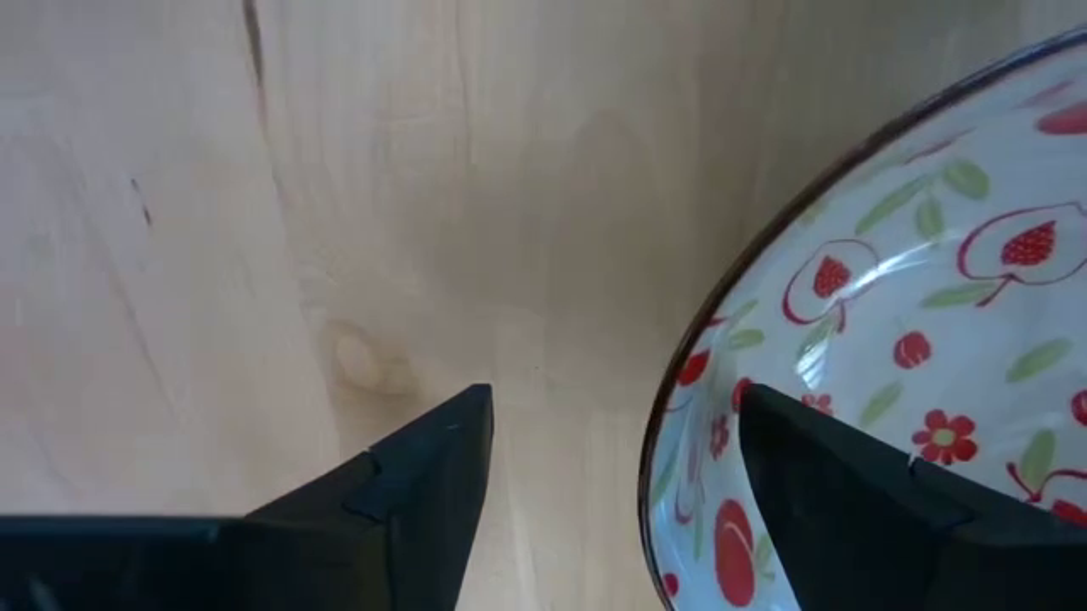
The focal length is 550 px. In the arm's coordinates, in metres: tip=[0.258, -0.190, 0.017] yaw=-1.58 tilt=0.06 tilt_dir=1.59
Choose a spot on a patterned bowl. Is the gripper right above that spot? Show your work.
Patterned bowl: at (895, 302)
Spot straight below the gripper: (596, 350)
Gap right in the picture ≈ 0.062 m
Gap up in the picture ≈ 0.018 m
Picture right, in the arm's axes = (cos(yaw), sin(yaw)) = (cos(-1.58), sin(-1.58)) = (-0.009, -1.000)
Picture up, in the arm's axes = (-sin(yaw), cos(yaw)) = (1.000, -0.009)
Move = gap right · picture right + gap up · picture up = 0.062 · (-0.009, -1.000) + 0.018 · (1.000, -0.009) = (0.017, -0.062) m
Target = tip + move = (0.258, -0.190) + (0.017, -0.062) = (0.275, -0.252) m
Distance to move = √(0.017² + (-0.062)²) = 0.064 m
Lined up (within 0.02 m)? 0.064 ≥ 0.02, so no
